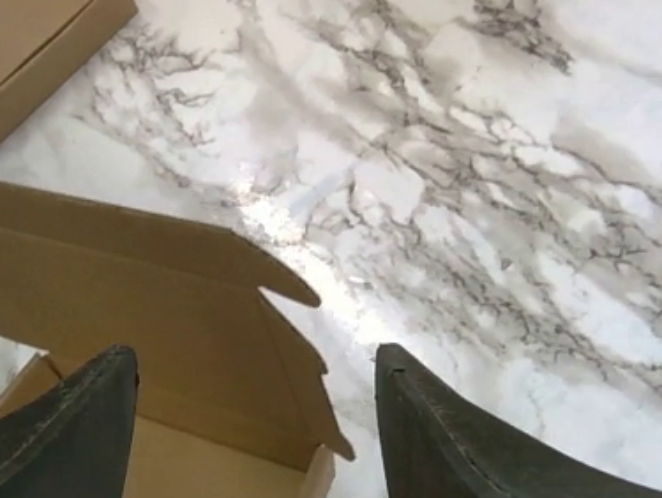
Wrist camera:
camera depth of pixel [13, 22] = 0.425 m
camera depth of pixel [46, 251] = 0.213 m
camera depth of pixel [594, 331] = 0.341 m
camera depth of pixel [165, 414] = 0.265 m
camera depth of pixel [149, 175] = 0.407 m
